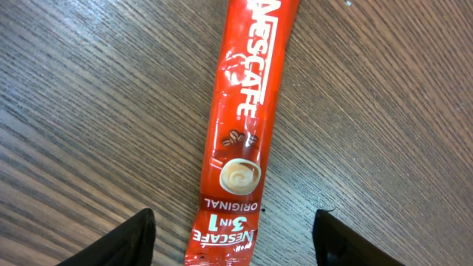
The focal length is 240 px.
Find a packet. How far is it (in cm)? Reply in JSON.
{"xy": [260, 18], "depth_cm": 9.3}
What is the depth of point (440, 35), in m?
0.13
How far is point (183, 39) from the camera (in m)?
0.10
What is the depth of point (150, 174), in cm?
10.5
